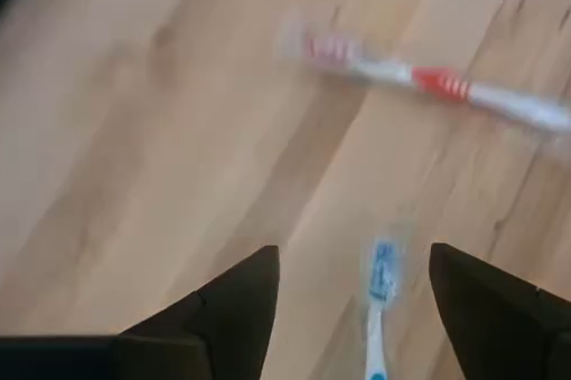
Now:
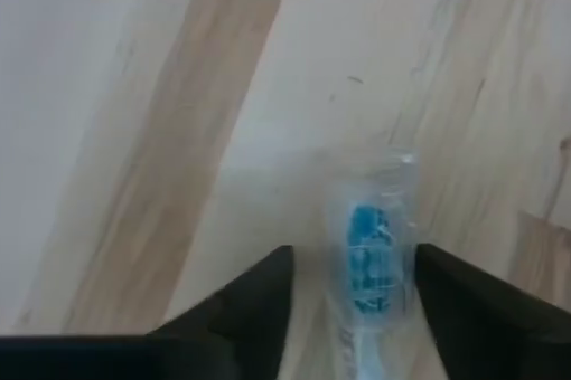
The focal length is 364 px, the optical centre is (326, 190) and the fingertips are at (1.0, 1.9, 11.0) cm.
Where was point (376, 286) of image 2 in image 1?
[385, 285]
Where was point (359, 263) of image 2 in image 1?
[377, 272]
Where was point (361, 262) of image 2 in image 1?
[378, 272]
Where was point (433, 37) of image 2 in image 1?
[427, 162]
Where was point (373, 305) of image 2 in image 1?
[381, 295]
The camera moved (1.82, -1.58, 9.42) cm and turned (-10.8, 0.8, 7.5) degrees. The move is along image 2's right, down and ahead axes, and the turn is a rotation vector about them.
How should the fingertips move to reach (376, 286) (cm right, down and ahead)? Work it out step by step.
Same point in image 1: (385, 285)
Lens distortion: small
Without the rotation = (385, 285) rotated by (10.8, -0.8, -7.5) degrees = (385, 207)
Parallax in y = 207 − 286 = -79 px
Pixels from centre = 207 − 190 = 17 px
Depth = (focal length × move down − pixels from centre × move ahead) / parallax = (364 × (-1.58) − 17 × 9.42) / (-79) = (-575.12 − 160.14) / (-79) = -735.26 / (-79) = 9.3 cm
Right of the camera = (x − centre x) × depth / focal length = (376 − 326) × 9.3 / 364 = 1.3 cm
Down from the camera = (y − centre y) × depth / focal length = (286 − 190) × 9.3 / 364 = 2.5 cm
Offset = (right, down, depth) − fingertips = (1.3, 2.5, 9.3) − (1.0, 1.9, 11.0) = (0.3, 0.6, -1.7) cm
Is that point where the fingertips would close? yes
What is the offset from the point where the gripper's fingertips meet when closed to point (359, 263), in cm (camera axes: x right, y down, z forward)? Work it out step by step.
Same point in image 1: (377, 272)
Lens distortion: small
Without the rotation = (377, 272) rotated by (10.8, -0.8, -7.5) degrees = (376, 195)
Parallax in y = 195 − 263 = -68 px
Pixels from centre = 195 − 190 = 5 px
Depth = (focal length × move down − pixels from centre × move ahead) / parallax = (364 × (-1.58) − 5 × 9.42) / (-68) = (-575.12 − 47.1) / (-68) = -622.22 / (-68) = 9.2 cm
Right of the camera = (x − centre x) × depth / focal length = (359 − 326) × 9.2 / 364 = 0.8 cm
Down from the camera = (y − centre y) × depth / focal length = (263 − 190) × 9.2 / 364 = 1.8 cm
Offset = (right, down, depth) − fingertips = (0.8, 1.8, 9.2) − (1.0, 1.9, 11.0) = (-0.2, -0.1, -1.8) cm
Is that point where the fingertips would close? yes
